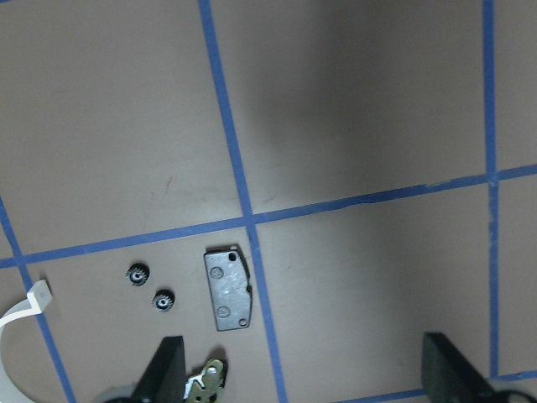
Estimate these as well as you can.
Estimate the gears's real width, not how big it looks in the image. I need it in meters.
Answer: around 0.022m
